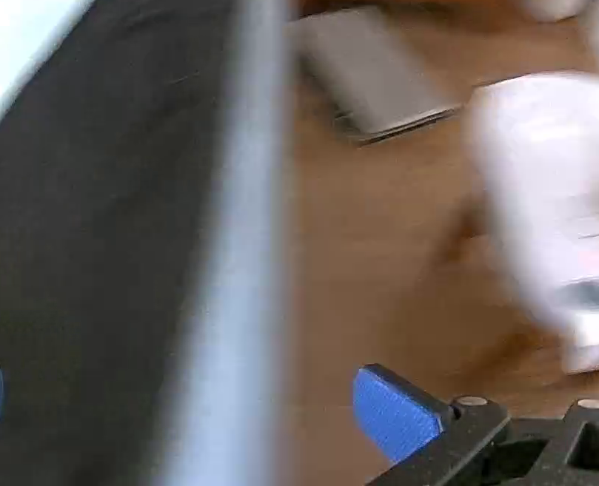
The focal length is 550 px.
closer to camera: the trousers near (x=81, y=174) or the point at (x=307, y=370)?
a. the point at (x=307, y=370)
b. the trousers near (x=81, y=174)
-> b
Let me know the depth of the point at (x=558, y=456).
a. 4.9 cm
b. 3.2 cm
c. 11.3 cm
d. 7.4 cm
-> d
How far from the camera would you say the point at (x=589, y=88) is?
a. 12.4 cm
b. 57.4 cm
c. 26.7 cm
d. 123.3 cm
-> b
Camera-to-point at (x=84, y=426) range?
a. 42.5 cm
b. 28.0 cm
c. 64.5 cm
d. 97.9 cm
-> b
